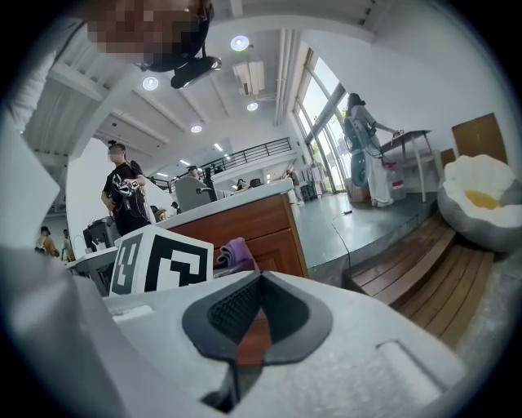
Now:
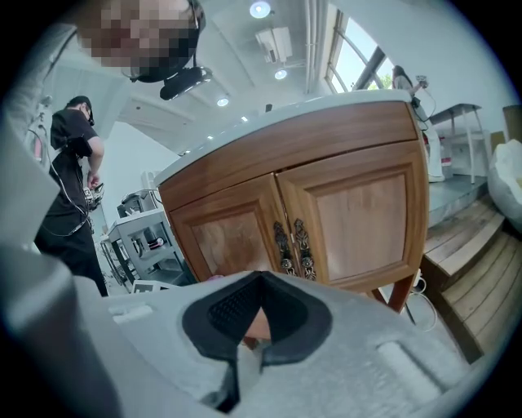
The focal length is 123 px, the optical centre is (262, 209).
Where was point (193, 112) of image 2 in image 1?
[168, 135]
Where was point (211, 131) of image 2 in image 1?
[184, 155]
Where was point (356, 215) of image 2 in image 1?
hidden
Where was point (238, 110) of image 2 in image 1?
[211, 137]
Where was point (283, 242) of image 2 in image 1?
hidden
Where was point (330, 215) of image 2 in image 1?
hidden
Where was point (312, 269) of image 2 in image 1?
hidden
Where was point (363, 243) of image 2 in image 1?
hidden
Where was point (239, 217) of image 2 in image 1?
hidden
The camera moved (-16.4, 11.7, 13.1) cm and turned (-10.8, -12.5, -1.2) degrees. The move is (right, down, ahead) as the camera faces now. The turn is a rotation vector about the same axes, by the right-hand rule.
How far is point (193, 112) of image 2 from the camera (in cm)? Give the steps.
Same point in image 1: (168, 135)
Lens distortion: too large to triangulate
Depth ≈ 453.9 cm
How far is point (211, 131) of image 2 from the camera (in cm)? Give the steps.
Same point in image 1: (184, 155)
Lens distortion: too large to triangulate
Depth ≈ 545.9 cm
